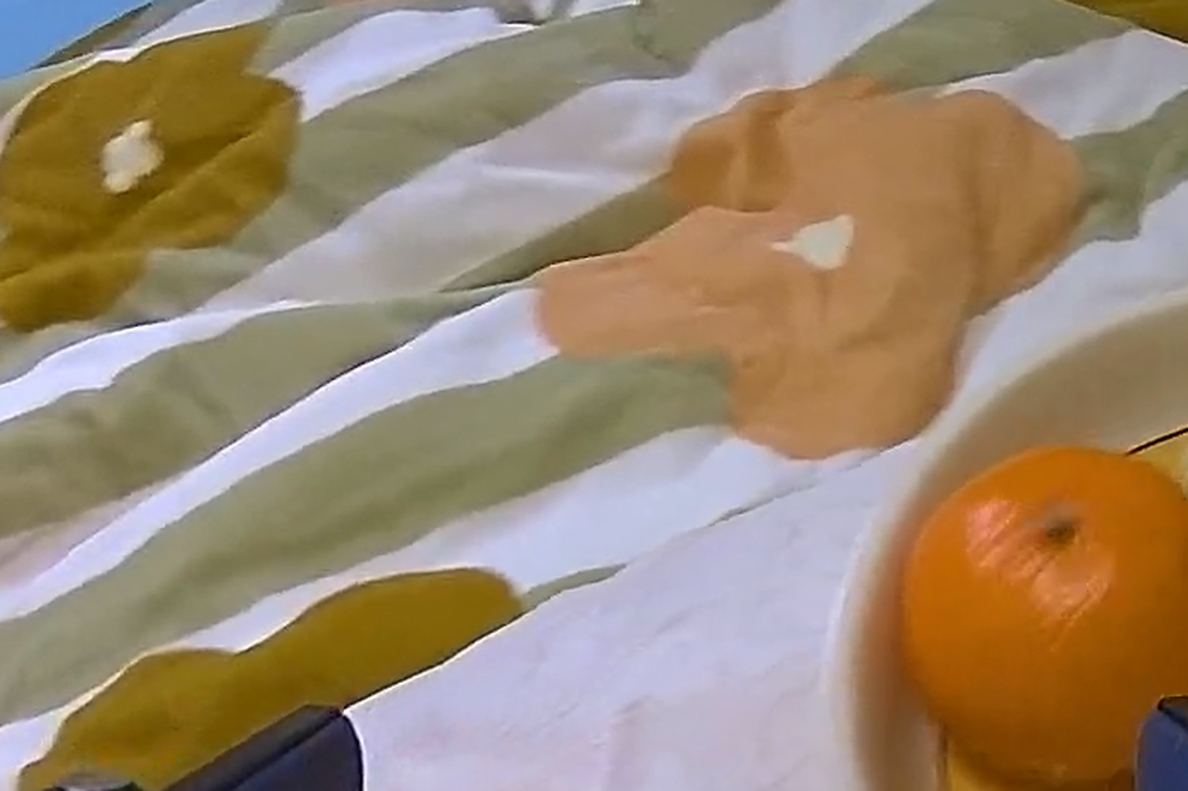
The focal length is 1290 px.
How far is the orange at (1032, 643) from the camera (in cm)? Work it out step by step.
True size ≈ 5.9 cm
Endpoints: (941, 730), (1187, 497)
Apparent size = √((1187 − 941)² + (730 − 497)²) = 339 px
Distance from the camera = focal length × true size / apparent size = 1290 × 5.9 / 339 = 22.5 cm
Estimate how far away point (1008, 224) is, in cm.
61.7
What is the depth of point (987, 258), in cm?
60.9
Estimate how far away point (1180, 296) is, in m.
0.270
